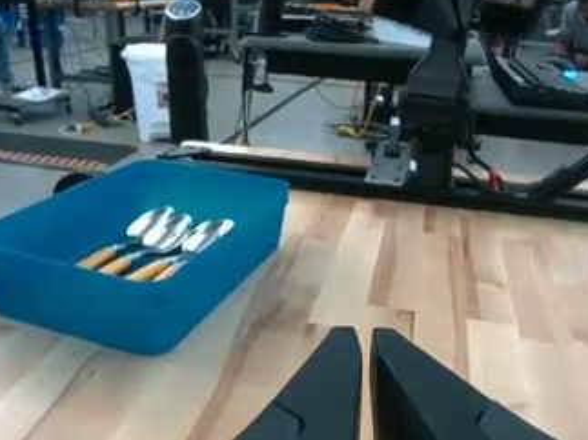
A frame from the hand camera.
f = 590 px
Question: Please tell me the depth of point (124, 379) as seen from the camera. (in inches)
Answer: Estimated at 16 inches.

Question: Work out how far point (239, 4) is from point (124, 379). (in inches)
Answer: It's about 230 inches.

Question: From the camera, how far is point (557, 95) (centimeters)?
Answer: About 105 centimeters from the camera.

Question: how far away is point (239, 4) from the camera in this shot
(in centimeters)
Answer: The camera is 582 centimeters from point (239, 4).

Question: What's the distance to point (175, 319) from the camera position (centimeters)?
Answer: Point (175, 319) sits about 44 centimeters away.

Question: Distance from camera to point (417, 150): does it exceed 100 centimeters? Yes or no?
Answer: No

